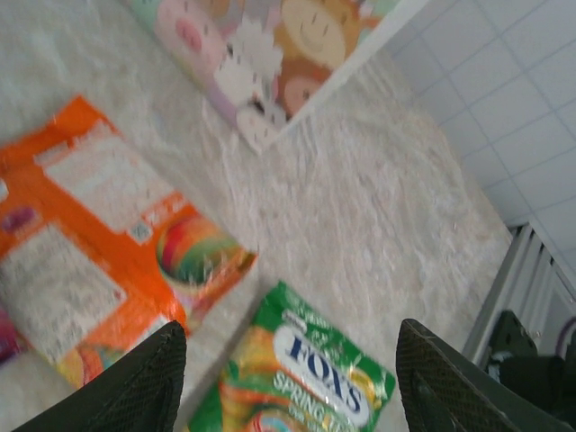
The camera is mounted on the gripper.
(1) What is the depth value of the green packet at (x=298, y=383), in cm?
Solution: Approximately 24.2 centimeters.
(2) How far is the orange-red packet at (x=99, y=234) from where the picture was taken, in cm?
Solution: Maybe 20.6 centimeters.
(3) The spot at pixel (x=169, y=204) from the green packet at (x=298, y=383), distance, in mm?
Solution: Straight line: 151 millimeters.
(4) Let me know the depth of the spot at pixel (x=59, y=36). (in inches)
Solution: The camera is 10.5 inches from the spot at pixel (x=59, y=36).
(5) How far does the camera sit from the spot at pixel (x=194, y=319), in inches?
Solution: I'd estimate 8.8 inches.
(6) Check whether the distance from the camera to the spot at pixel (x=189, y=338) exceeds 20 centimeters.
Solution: Yes
